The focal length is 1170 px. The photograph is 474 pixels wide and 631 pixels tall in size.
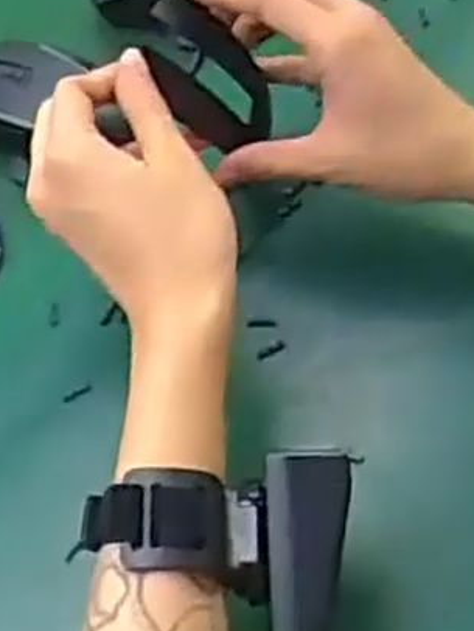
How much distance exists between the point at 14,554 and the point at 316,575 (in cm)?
15.7

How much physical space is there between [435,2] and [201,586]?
1.236ft

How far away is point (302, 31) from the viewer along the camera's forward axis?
494 mm

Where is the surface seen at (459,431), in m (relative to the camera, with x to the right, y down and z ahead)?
(0.097, 0.050, 0.519)

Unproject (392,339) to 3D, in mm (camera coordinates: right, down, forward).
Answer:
(73, 11, 552)

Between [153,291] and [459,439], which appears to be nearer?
[153,291]

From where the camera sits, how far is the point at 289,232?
580mm

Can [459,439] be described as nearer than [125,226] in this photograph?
No

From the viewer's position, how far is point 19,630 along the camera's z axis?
0.50 m

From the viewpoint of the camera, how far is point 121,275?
44.9cm

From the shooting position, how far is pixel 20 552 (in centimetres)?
52.2

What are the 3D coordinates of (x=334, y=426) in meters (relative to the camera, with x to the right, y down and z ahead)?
(0.043, 0.049, 0.525)

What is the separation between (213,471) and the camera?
0.43 m

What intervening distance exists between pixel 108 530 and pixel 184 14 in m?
0.23

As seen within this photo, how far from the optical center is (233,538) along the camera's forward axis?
0.43 m

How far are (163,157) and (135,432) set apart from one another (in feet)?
0.37

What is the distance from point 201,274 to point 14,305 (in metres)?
0.17

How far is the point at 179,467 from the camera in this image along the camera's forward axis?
1.373 feet

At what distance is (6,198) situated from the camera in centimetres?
61.3

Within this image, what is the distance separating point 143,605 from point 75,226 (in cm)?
14.7
